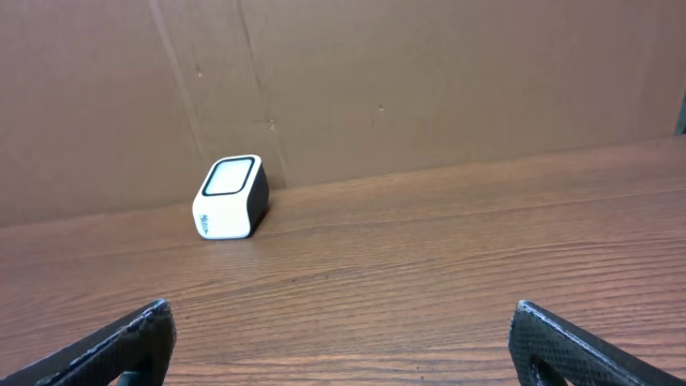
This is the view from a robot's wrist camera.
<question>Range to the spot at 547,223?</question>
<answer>approx. 42.3 cm</answer>
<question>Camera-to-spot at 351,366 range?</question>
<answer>approx. 29.3 cm</answer>
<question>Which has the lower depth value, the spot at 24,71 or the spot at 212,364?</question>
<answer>the spot at 212,364</answer>
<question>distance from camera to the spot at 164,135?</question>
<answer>approx. 65.4 cm</answer>
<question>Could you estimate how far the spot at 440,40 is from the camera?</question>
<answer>approx. 55.0 cm</answer>
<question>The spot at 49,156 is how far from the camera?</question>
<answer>approx. 69.1 cm</answer>
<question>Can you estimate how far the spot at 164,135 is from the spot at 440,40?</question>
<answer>approx. 51.9 cm</answer>
